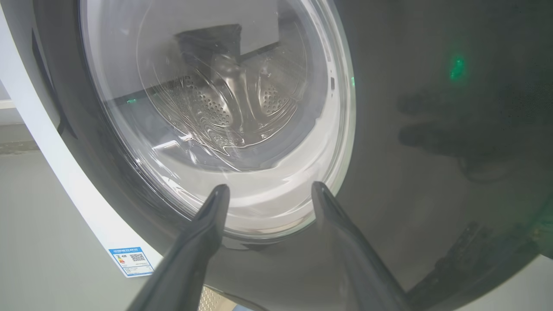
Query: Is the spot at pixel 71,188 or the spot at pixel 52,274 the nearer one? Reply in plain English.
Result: Of the spot at pixel 71,188 and the spot at pixel 52,274, the lower depth value goes to the spot at pixel 71,188.
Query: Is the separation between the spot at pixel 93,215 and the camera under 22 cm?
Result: No.
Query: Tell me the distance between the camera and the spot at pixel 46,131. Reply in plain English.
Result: Seen from the camera, the spot at pixel 46,131 lies at a depth of 28.1 cm.
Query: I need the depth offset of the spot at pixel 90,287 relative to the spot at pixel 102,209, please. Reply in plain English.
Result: Compared with the spot at pixel 102,209, the spot at pixel 90,287 is farther from the lens by 10.5 cm.
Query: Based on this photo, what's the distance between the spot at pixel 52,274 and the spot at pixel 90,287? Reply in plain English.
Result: The distance of the spot at pixel 52,274 from the spot at pixel 90,287 is about 12.2 cm.
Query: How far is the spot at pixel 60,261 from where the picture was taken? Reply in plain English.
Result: The depth at the spot at pixel 60,261 is 50.7 cm.
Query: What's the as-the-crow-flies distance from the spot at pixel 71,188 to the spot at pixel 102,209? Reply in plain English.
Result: Between the spot at pixel 71,188 and the spot at pixel 102,209, the distance is 5.8 cm.
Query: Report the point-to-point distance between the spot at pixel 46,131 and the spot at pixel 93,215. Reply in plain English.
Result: As the crow flies, the spot at pixel 46,131 to the spot at pixel 93,215 is 16.7 cm.
